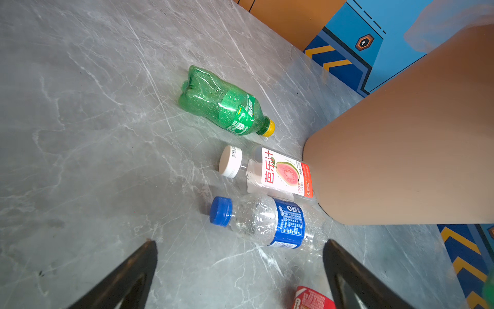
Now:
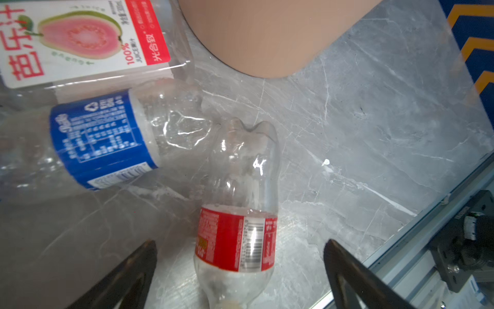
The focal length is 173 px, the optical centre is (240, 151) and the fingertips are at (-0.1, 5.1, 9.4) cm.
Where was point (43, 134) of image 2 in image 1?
[275, 212]
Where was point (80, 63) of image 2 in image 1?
[284, 184]
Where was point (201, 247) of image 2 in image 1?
out of view
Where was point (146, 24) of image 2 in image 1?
[307, 177]
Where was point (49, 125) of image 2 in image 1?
[276, 209]
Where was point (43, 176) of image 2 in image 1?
[267, 230]
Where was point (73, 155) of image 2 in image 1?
[281, 227]
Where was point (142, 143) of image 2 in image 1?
[303, 236]
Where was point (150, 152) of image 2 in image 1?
[302, 242]
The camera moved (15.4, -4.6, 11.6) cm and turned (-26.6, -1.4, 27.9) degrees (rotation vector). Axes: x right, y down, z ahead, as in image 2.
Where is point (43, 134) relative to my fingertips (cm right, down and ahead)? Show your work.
In image 1: (275, 212)
Lens distortion: small
Corrected for the turn = (275, 212) rotated by (26.6, 1.4, -27.9) degrees = (283, 109)
Disparity in x = 283 − 43 = 240 px
Pixels from centre = 283 − 240 = 43 px
Depth = (focal length × move right − pixels from centre × move ahead) / disparity = (173 × 15.4 − 43 × 11.6) / 240 = (2664.2 − 498.8) / 240 = 2165.4 / 240 = 9.0 cm
Right of the camera = (x − centre x) × depth / focal length = (43 − 240) × 9.0 / 173 = -10.2 cm
Down from the camera = (y − centre y) × depth / focal length = (134 − 151) × 9.0 / 173 = -0.9 cm
From the fingertips = (right, down, depth) − fingertips = (-10.2, -0.9, 9.0) − (-0.1, 5.1, 9.4) = (-10.1, -6.0, -0.4) cm
Between the fingers? no
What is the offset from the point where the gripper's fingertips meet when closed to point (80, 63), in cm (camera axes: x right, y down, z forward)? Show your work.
In image 1: (284, 184)
Lens distortion: small
Corrected for the turn = (284, 184) rotated by (26.6, 1.4, -27.9) degrees = (281, 78)
Disparity in x = 281 − 80 = 201 px
Pixels from centre = 281 − 240 = 41 px
Depth = (focal length × move right − pixels from centre × move ahead) / disparity = (173 × 15.4 − 41 × 11.6) / 201 = (2664.2 − 475.6) / 201 = 2188.6 / 201 = 10.9 cm
Right of the camera ≈ -10.1 cm
Down from the camera ≈ -5.2 cm
From the fingertips = (right, down, depth) − fingertips = (-10.1, -5.2, 10.9) − (-0.1, 5.1, 9.4) = (-10.0, -10.3, 1.5) cm
Between the fingers? no
